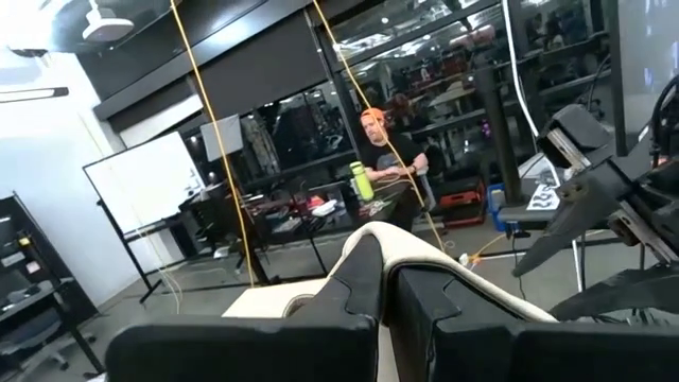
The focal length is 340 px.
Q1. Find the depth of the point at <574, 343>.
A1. about 3.4 cm

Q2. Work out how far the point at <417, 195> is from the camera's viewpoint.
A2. about 243.0 cm

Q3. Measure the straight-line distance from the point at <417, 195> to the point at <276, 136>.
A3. about 167.0 cm

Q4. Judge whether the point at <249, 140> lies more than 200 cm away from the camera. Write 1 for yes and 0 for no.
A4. 1

